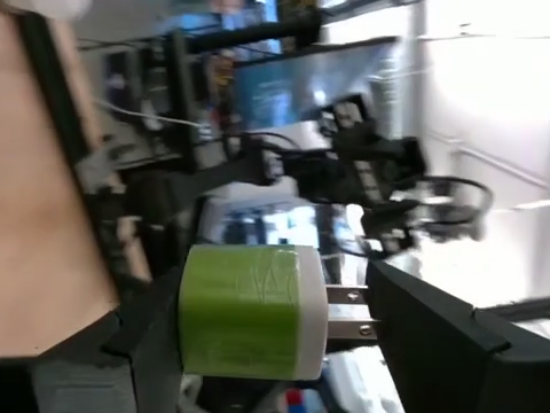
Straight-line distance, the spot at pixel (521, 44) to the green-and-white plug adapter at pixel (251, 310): 348.8 centimeters.
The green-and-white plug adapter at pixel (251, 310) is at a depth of 8.2 centimeters.
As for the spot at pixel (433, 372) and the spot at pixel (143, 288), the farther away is the spot at pixel (143, 288).
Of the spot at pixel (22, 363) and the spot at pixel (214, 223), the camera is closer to the spot at pixel (22, 363).
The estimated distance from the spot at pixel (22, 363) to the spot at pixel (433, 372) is 7.1 centimeters.
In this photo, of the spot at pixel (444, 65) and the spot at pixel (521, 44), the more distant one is the spot at pixel (444, 65).
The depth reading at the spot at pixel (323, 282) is 9.0 centimeters.
